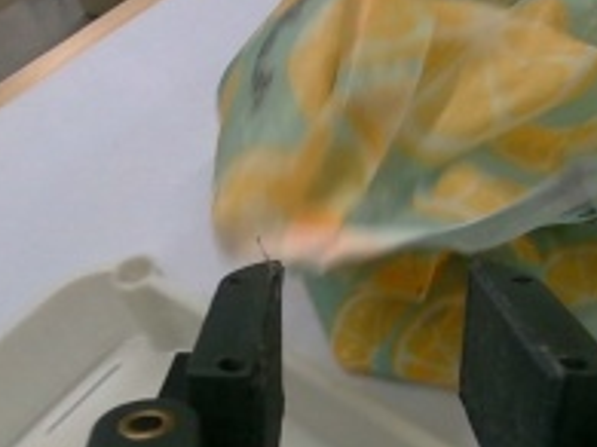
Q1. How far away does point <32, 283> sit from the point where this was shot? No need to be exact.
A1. Approximately 30 centimetres.

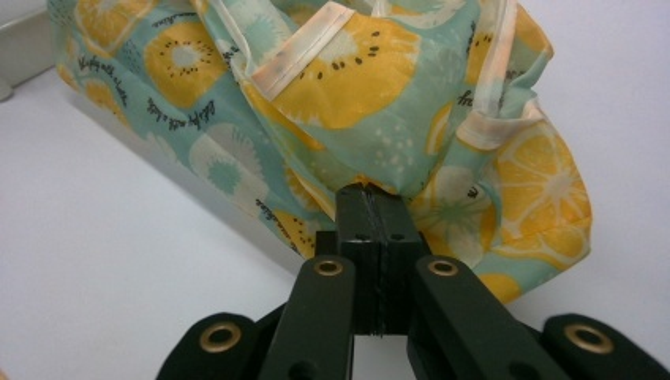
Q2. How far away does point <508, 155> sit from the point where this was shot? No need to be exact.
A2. Approximately 10 centimetres.

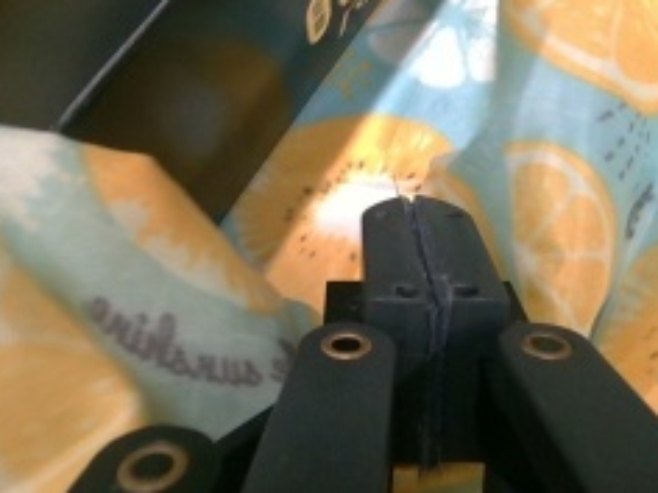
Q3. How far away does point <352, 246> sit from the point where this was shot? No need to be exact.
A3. Approximately 12 centimetres.

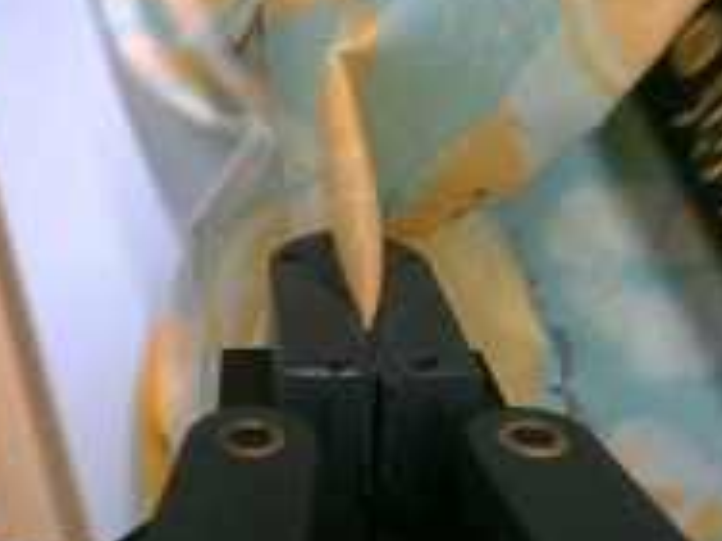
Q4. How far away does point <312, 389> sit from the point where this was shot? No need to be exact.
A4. Approximately 8 centimetres.

